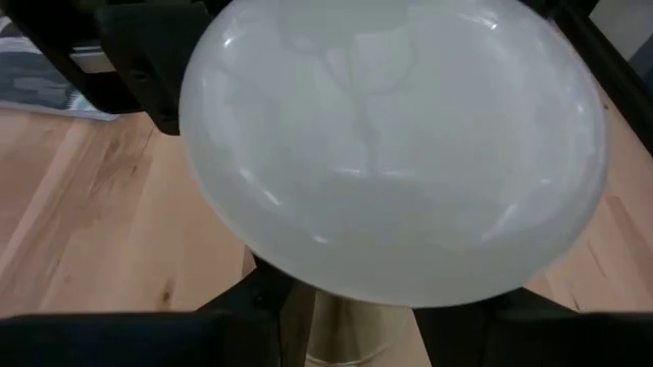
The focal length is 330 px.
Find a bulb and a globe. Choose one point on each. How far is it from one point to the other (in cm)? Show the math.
Bulb: at (393, 153), depth: about 6.3 cm
Globe: at (305, 259), depth: about 6.2 cm
Gap across the image: about 2.6 cm
Depth gap = 6.3 - 6.2 = 0.1 cm
Straight-line distance = sqrt(gap across the image^2 + depth gap^2) = sqrt(2.6^2 + 0.1^2) = 2.6 cm
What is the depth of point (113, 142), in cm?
28.3
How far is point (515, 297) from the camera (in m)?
0.064
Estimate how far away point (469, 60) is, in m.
0.069
